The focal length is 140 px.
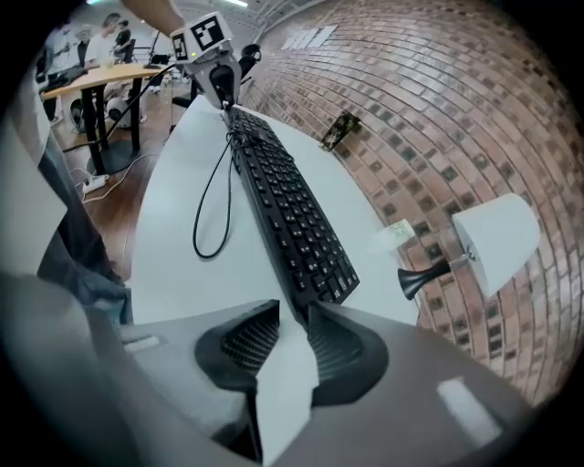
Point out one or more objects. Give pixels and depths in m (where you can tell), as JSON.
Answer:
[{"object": "keyboard", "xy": [292, 220], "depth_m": 0.159}, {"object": "cable", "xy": [214, 196]}]

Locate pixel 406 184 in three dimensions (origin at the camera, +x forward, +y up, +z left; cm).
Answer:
(38.4, 16.7, -39.2)

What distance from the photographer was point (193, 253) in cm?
11.0

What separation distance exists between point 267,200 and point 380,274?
281mm

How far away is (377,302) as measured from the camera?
21.2cm

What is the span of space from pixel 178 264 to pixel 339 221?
0.27 m

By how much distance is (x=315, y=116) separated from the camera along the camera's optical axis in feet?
2.25

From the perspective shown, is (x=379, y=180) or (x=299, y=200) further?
(x=379, y=180)

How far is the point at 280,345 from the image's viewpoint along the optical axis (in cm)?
10.7

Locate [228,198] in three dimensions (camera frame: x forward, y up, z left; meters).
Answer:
(0.156, 0.042, 0.078)

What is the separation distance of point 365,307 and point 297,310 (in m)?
0.14

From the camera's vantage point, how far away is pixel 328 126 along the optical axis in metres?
0.63

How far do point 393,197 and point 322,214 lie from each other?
39.2 centimetres

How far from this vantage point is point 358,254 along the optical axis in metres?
0.25

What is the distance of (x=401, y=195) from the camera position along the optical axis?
0.40 metres

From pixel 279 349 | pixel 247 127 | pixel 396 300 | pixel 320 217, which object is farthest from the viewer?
pixel 396 300

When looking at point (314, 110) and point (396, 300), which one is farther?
point (314, 110)

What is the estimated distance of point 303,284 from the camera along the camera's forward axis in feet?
0.42
